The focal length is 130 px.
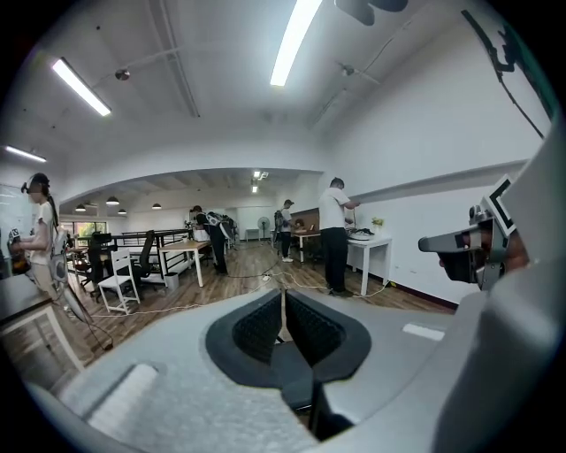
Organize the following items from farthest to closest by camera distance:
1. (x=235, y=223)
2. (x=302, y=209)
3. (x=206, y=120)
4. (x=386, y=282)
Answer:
(x=235, y=223), (x=302, y=209), (x=206, y=120), (x=386, y=282)

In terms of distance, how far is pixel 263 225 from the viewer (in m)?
6.346

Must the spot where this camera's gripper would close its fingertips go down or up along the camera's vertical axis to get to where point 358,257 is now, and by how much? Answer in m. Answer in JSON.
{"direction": "down", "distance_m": 0.613}

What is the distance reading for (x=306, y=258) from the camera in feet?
12.174

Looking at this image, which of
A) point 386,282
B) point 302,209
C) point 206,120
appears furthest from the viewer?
point 302,209

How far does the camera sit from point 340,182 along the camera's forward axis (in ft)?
6.573

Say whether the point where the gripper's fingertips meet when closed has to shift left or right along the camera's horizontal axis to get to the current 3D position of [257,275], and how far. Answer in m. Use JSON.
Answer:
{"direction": "left", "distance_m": 0.520}

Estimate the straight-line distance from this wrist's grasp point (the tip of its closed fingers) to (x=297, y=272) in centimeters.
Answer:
287.9

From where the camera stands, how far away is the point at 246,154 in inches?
95.28

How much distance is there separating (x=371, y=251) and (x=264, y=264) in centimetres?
252.4

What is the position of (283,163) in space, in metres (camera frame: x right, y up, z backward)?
(0.037, 1.249, -2.609)

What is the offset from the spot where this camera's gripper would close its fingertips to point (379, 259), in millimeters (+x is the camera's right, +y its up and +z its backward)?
(1646, -558, -1794)

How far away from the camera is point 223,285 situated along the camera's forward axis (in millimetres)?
2235

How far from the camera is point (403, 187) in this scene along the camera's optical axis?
1.432 m

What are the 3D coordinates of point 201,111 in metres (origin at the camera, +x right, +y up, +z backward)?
(-1.672, 2.342, -2.009)

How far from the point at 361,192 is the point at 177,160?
3.520 metres

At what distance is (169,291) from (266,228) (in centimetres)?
487.1

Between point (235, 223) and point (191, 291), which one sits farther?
point (235, 223)

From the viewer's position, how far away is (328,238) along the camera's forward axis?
6.167 feet

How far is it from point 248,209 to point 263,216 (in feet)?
2.608

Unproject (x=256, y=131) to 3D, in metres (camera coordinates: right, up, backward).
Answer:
(-0.523, 1.952, -2.461)

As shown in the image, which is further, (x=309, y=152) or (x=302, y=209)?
(x=302, y=209)

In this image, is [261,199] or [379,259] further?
[261,199]

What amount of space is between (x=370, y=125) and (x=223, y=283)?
3.859 m

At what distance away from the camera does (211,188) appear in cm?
569.6

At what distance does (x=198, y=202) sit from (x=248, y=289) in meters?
5.260

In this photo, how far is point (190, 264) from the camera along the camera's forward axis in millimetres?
3131
